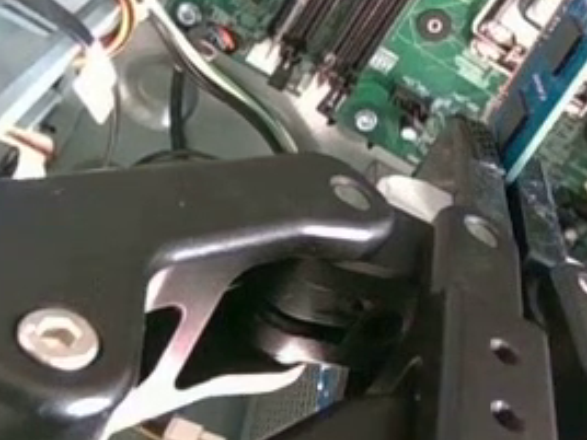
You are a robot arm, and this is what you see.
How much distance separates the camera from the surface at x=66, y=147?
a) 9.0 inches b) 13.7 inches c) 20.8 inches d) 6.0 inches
b)
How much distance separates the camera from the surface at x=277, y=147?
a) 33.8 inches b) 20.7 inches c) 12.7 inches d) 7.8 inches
c)
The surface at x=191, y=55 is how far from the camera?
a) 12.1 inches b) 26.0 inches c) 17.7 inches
a)
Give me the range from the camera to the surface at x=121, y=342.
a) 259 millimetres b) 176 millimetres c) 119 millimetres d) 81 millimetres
d)
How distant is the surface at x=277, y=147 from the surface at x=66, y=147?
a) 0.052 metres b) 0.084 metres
b)
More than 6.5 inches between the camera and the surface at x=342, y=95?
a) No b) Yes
b)
